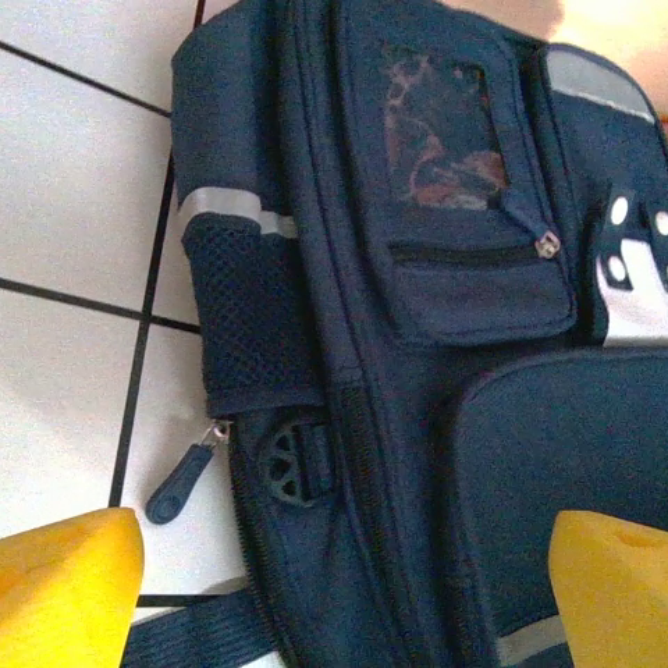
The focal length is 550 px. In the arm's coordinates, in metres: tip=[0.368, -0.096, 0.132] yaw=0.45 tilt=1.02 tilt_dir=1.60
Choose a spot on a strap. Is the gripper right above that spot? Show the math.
Strap: pixel (220, 632)
Where the gripper would land: (146, 560)
Gap right in the picture: about 0.028 m
Gap up in the picture: about -0.022 m
Picture right, in the arm's axes = (cos(yaw), sin(yaw)) = (cos(0.45), sin(0.45)) = (0.900, 0.435)
Picture up, in the arm's axes = (-sin(yaw), cos(yaw)) = (-0.435, 0.900)
Move = gap right * picture right + gap up * picture up = 0.028 * (0.900, 0.435) + (-0.022) * (-0.435, 0.900) = (0.035, -0.008) m
Target = tip + move = (0.368, -0.096) + (0.035, -0.008) = (0.403, -0.104) m
Length of the move = sqrt(0.035^2 + (-0.008)^2) = 0.036 m
Lined up (within 0.02 m)? 0.036 >= 0.02, so no
